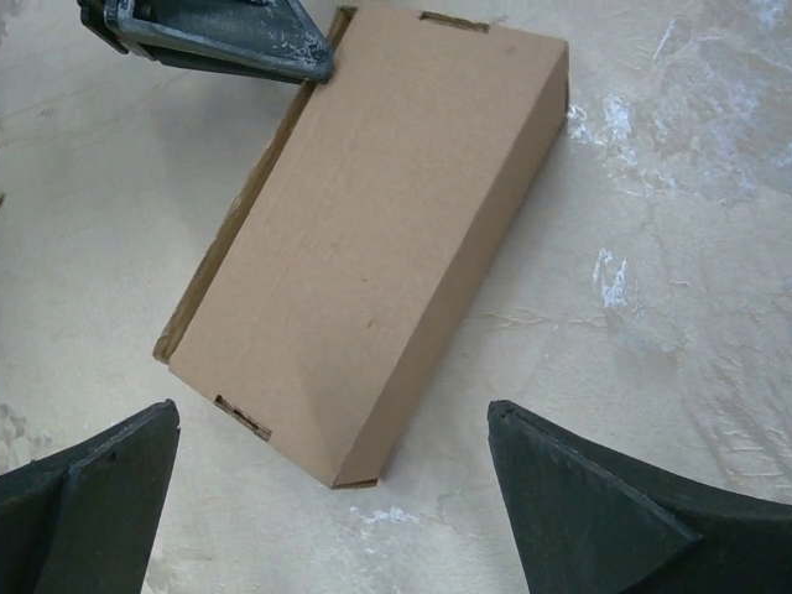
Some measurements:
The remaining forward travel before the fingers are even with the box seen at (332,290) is 0.07m.
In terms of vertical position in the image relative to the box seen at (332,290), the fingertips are further down.
